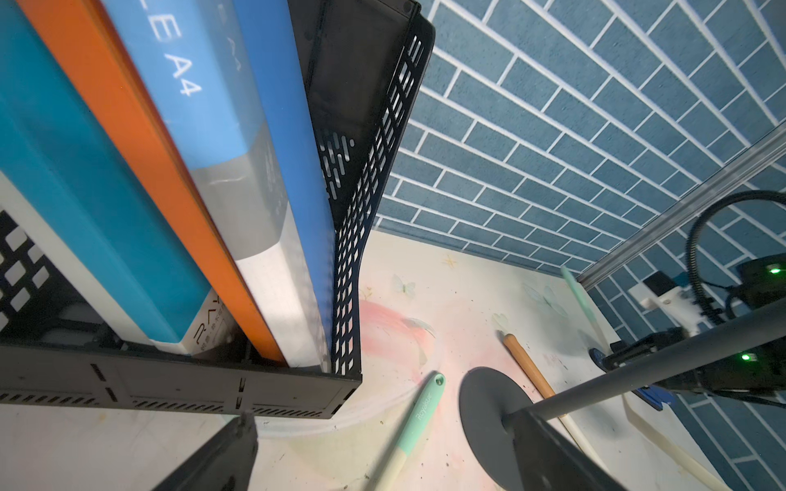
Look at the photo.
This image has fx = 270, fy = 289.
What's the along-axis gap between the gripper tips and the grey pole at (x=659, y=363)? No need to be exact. approximately 10 cm
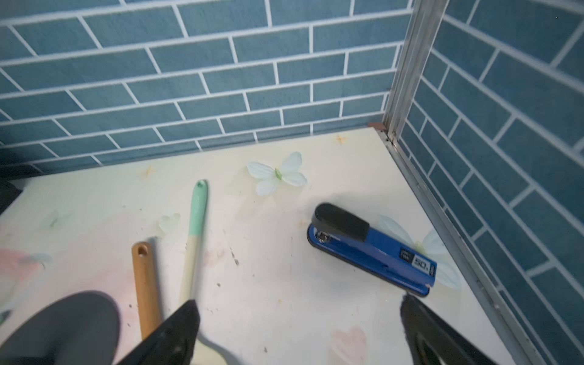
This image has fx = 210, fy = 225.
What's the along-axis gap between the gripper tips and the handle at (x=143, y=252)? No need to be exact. approximately 16 cm
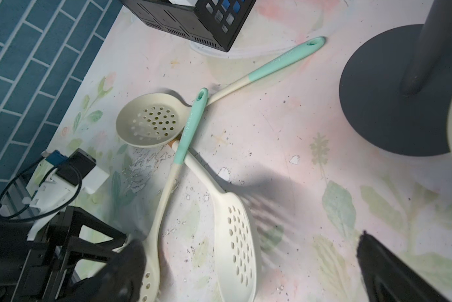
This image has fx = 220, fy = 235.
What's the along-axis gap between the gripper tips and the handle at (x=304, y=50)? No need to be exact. approximately 24 cm
